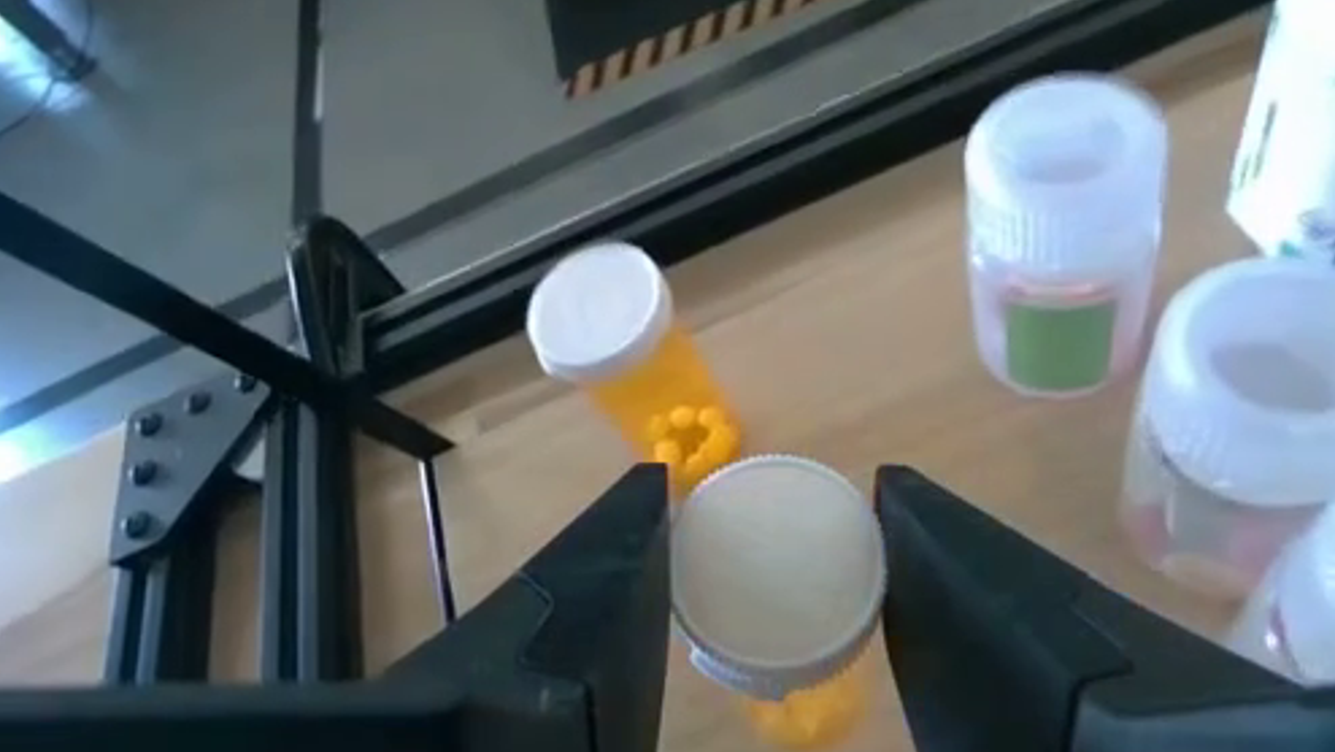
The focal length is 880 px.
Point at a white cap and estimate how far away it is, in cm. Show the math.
Pixel: (774, 536)
Opposite edges: (778, 458), (778, 696)
Size in pixels = 696 − 458 = 238 px
Actual size ≈ 2.8 cm
Distance from the camera = focal length × actual size ÷ size in pixels = 880 × 2.8 ÷ 238 = 10.4 cm
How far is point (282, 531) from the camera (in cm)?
26.2
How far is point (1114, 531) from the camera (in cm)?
16.8
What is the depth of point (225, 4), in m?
2.468
